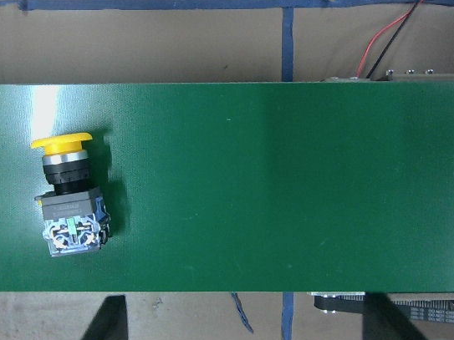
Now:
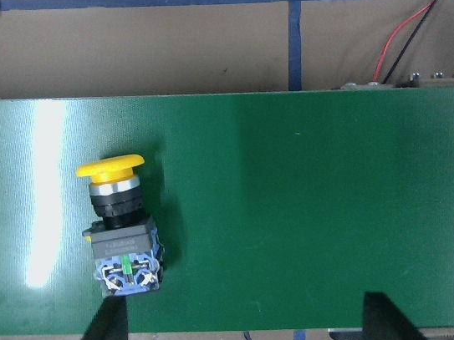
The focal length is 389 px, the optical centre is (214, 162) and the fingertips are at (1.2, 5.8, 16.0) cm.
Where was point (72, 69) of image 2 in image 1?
[87, 62]
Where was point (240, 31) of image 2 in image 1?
[239, 33]
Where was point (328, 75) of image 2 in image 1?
[317, 73]
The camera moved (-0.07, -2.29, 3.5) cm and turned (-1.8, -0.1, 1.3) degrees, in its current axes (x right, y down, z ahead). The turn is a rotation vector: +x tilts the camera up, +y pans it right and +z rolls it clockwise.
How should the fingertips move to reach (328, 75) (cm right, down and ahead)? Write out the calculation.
Same point in image 1: (317, 73)
Lens distortion: small
Without the rotation = (317, 73) rotated by (1.8, 0.1, -1.3) degrees = (316, 58)
Parallax in y = 58 - 75 = -17 px
Pixels from centre = 58 - 162 = -104 px
Depth = (focal length · move down - pixels from centre · move ahead) / parallax = (389 · (-2.29) - (-104) · 3.5) / (-17) = (-890.81 - (-364)) / (-17) = -526.81 / (-17) = 31.0 cm
Right of the camera = (x - centre x) · depth / focal length = (328 - 214) · 31.0 / 389 = 9.1 cm
Down from the camera = (y - centre y) · depth / focal length = (75 - 162) · 31.0 / 389 = -6.9 cm
From the fingertips = (right, down, depth) - fingertips = (9.1, -6.9, 31.0) - (1.2, 5.8, 16.0) = (7.9, -12.7, 15.0) cm
Between the fingers? no
